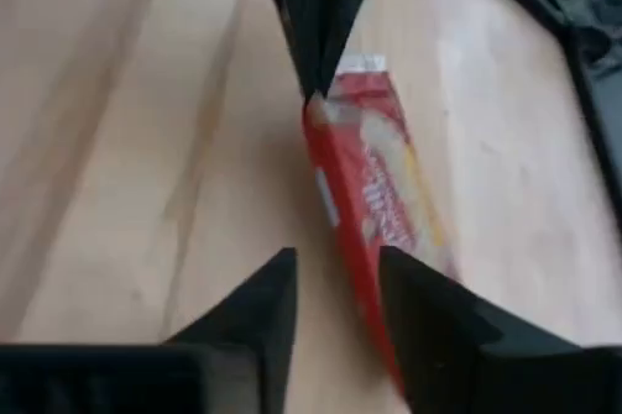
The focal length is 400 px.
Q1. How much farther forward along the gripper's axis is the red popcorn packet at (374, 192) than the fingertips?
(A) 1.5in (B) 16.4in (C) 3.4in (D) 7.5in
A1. (C) 3.4in

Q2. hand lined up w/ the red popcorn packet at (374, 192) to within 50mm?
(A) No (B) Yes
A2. (B) Yes

